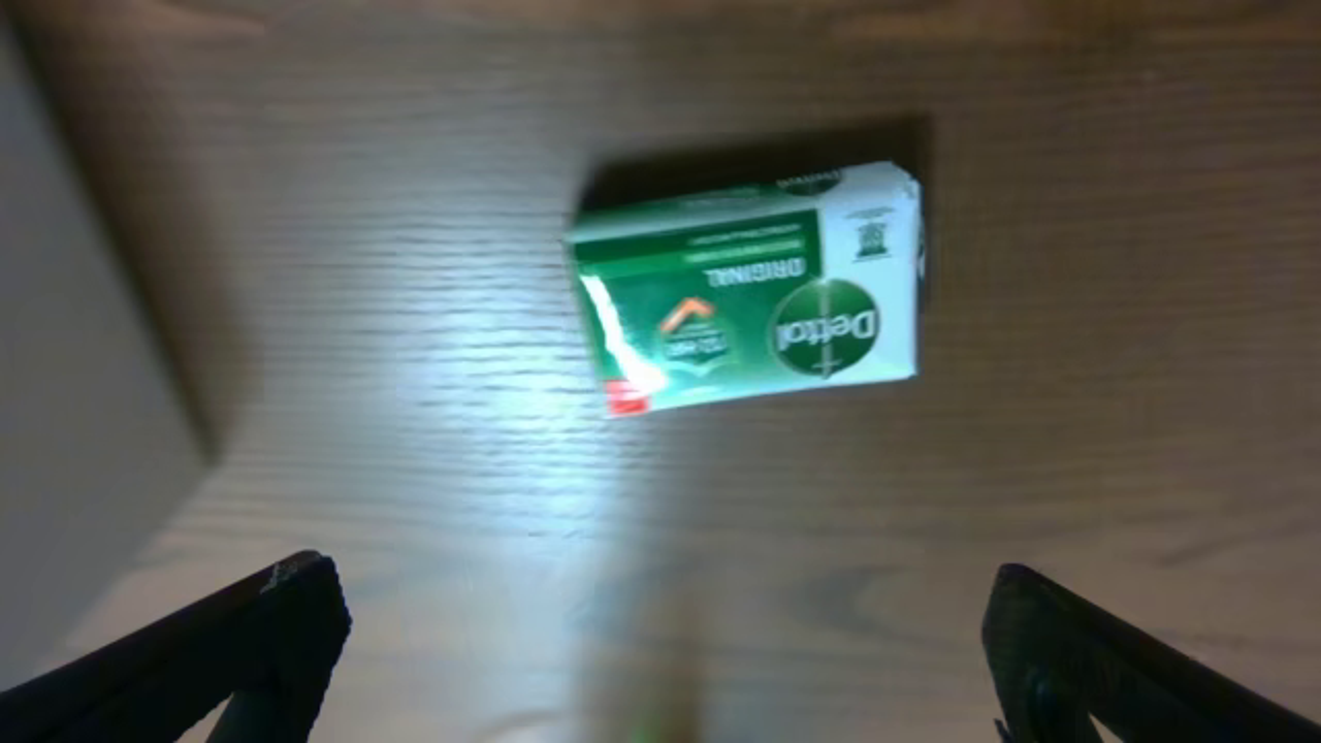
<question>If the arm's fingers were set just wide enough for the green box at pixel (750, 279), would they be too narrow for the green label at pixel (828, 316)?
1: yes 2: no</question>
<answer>2: no</answer>
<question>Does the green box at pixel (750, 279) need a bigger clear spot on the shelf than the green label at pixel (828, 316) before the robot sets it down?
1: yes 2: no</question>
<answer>1: yes</answer>
